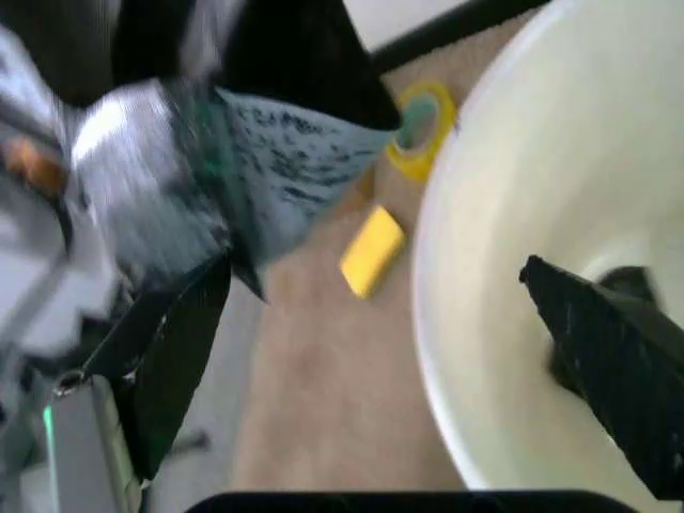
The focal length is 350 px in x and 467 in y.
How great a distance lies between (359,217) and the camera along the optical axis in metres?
0.640

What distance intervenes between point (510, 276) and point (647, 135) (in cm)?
12.4

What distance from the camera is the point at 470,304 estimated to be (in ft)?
0.845

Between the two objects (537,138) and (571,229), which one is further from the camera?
(571,229)

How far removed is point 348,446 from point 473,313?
0.342 meters

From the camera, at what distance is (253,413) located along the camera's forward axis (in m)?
0.704

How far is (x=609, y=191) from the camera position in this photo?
30.5 cm

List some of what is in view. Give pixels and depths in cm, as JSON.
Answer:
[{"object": "bin wall", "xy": [481, 247], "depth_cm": 26.9}, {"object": "yellow tape roll", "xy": [421, 126], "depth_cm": 57.7}, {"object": "yellow block", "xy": [372, 251], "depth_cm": 56.5}]

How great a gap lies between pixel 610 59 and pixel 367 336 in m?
0.409

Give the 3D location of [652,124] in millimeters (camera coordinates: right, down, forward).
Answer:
(231, -74, 255)

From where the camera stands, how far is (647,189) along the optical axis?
0.976 ft

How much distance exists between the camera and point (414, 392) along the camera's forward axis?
1.591 ft

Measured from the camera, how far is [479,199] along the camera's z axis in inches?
10.16

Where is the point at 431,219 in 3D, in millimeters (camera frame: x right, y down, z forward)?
(62, -19, 234)

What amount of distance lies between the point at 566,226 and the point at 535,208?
5.2 centimetres

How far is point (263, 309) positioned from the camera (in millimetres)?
772

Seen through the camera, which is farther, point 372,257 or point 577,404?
point 372,257

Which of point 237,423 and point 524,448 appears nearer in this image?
point 524,448
